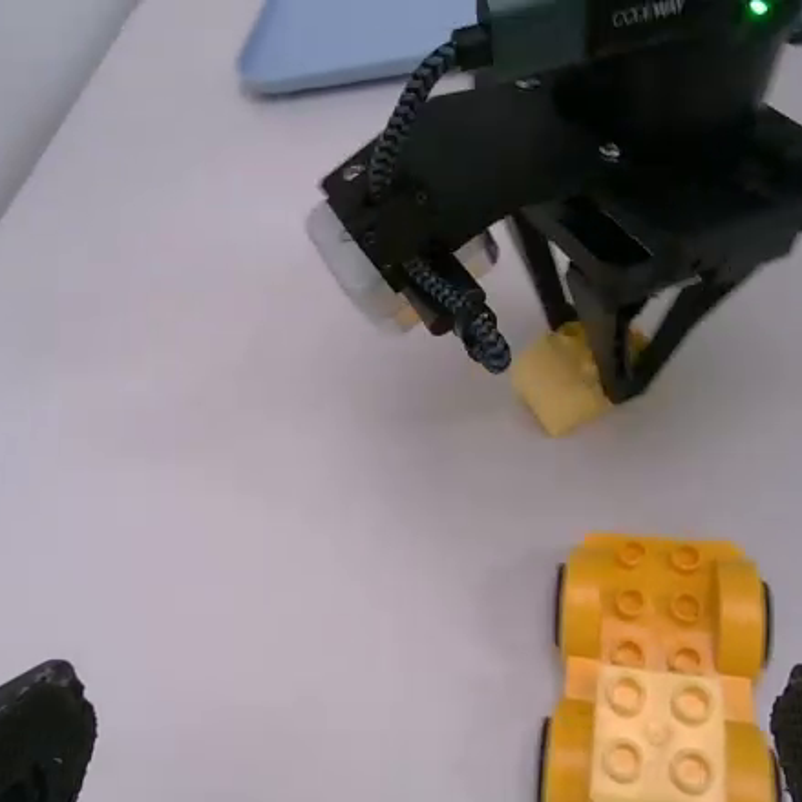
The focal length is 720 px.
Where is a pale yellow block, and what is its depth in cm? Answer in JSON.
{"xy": [658, 744], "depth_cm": 17.4}
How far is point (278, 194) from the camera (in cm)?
39.9
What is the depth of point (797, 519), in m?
0.239
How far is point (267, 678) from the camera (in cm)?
24.6
